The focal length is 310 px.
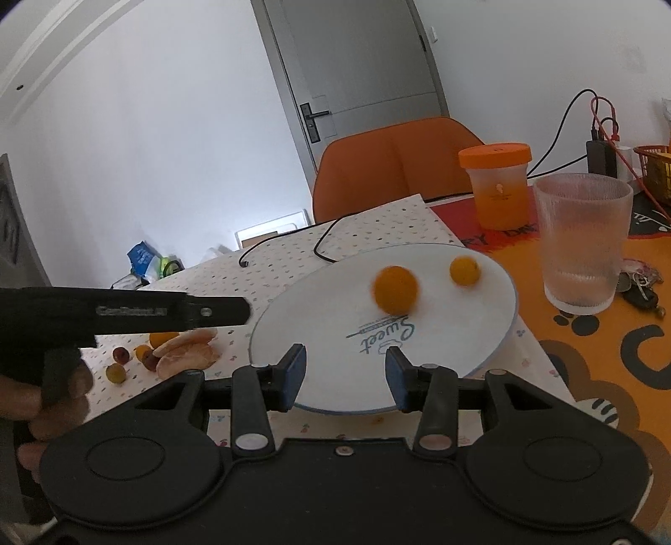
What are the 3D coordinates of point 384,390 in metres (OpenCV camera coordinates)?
(0.025, 0.072, 0.190)

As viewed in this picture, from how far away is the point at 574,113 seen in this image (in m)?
0.57

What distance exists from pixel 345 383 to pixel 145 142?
2.06m

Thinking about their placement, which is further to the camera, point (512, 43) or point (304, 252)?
point (512, 43)

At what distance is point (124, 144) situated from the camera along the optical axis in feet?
5.03

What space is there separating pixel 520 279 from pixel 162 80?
208.2cm

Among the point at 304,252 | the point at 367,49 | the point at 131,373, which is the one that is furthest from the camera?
the point at 367,49

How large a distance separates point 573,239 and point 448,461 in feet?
0.64

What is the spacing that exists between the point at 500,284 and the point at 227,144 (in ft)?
5.79

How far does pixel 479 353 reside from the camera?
16.4cm

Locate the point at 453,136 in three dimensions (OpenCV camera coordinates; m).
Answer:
(0.267, -0.347, 0.686)

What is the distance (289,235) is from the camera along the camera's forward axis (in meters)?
0.60

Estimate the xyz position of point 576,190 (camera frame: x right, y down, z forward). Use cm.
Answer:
(19.5, -7.4, 20.5)

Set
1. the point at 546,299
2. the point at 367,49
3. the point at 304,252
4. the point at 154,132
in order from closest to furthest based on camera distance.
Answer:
1. the point at 546,299
2. the point at 304,252
3. the point at 367,49
4. the point at 154,132

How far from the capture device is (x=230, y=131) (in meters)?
1.56

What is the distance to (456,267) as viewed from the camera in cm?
24.5

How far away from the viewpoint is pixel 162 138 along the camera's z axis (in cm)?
154.7

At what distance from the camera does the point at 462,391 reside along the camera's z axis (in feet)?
0.28

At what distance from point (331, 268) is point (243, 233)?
1623 millimetres

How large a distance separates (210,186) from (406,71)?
1.30 meters

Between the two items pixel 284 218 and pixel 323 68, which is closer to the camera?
pixel 323 68

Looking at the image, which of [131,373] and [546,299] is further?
[131,373]

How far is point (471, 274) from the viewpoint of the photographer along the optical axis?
235 mm
